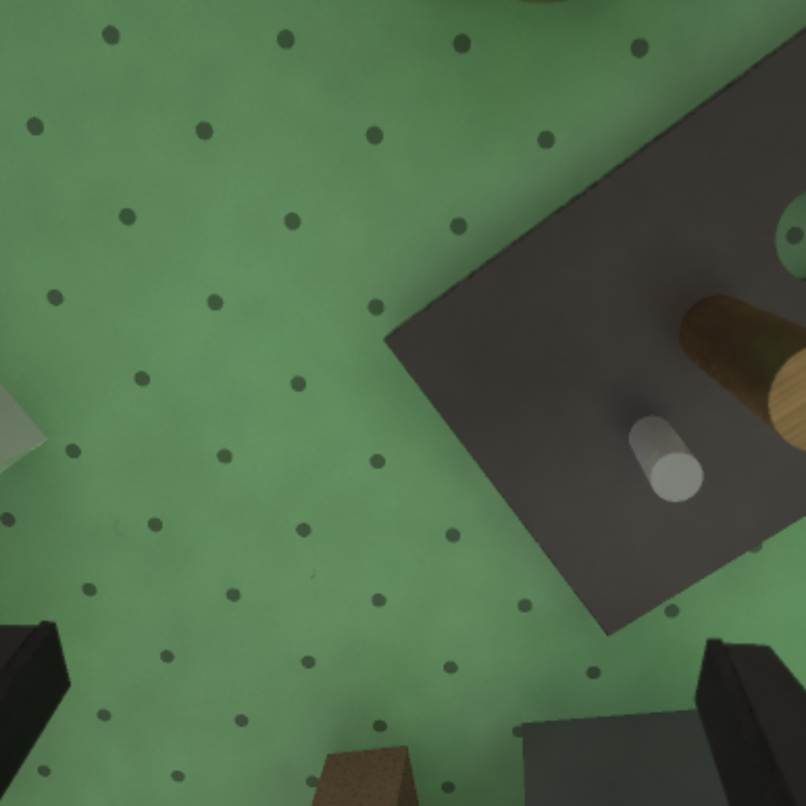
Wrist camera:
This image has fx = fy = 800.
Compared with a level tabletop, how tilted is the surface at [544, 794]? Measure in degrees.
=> 90°
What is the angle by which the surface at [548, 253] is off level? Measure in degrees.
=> 0°
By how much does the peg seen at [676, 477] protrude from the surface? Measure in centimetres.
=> 3 cm
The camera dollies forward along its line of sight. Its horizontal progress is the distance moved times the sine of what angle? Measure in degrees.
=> 16°
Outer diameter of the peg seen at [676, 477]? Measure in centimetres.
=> 1 cm
